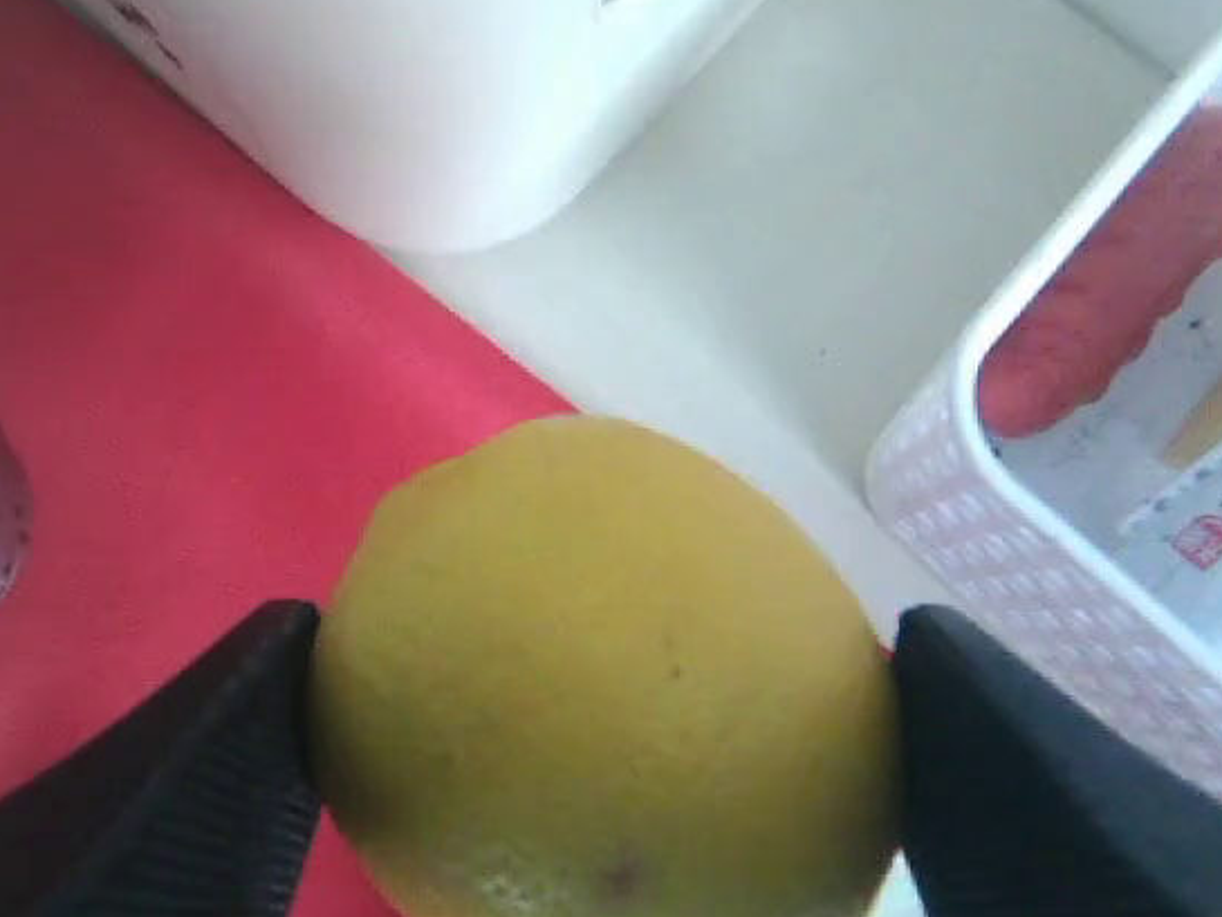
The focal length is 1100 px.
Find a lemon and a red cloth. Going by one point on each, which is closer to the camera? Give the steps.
Lemon: at (604, 705), depth ≈ 8.8 cm
Red cloth: at (207, 373), depth ≈ 25.1 cm
Depths: 8.8 < 25.1
Closer: lemon
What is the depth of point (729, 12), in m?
0.26
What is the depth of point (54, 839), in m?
0.07
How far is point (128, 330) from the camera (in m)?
0.25
